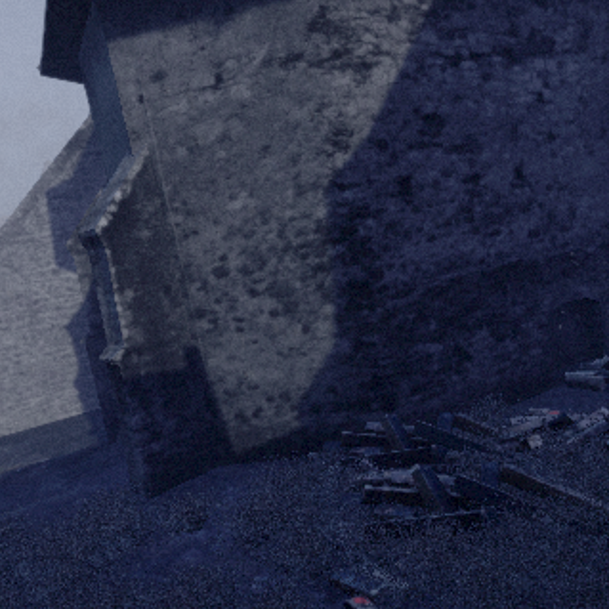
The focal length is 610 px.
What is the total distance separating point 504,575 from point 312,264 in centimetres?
529

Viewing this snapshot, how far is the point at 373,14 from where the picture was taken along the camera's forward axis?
348 inches

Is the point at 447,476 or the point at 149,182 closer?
the point at 447,476

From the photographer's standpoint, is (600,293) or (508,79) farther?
(600,293)

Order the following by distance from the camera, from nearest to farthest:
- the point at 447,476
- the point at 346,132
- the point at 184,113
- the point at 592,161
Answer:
1. the point at 447,476
2. the point at 346,132
3. the point at 184,113
4. the point at 592,161

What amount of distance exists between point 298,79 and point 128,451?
6.05 meters

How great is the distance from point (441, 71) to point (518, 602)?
7530 millimetres

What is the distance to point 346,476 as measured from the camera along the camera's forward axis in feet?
26.1

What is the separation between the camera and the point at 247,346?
964 cm

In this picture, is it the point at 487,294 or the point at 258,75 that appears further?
the point at 487,294

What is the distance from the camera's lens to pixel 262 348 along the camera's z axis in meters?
9.57

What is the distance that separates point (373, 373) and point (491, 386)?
91.5 inches

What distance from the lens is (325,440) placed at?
9523 mm

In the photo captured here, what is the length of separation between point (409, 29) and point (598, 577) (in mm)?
7600

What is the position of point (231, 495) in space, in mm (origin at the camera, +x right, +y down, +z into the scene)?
(-1041, 2810, 8778)

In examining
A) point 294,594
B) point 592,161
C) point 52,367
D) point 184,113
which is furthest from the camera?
point 52,367

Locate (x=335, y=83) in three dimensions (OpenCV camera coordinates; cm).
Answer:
(45, -299, 865)

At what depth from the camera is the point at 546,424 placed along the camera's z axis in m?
7.95

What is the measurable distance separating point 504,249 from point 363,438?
398cm

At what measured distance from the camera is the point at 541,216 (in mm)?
10356

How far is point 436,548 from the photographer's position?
5.45 metres

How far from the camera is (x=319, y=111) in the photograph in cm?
876

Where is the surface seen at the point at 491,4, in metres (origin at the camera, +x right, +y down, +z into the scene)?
(2.92, -4.59, 9.72)
